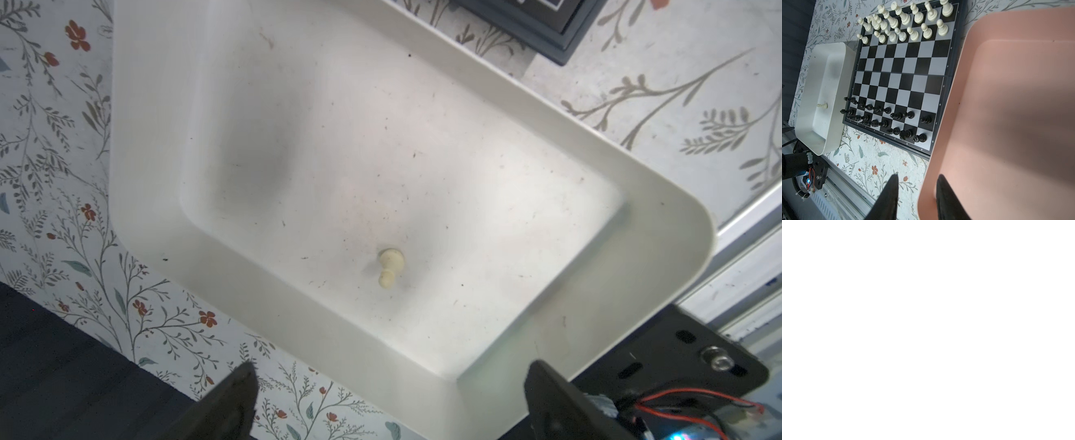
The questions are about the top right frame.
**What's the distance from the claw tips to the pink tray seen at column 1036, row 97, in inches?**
Approximately 6.7 inches

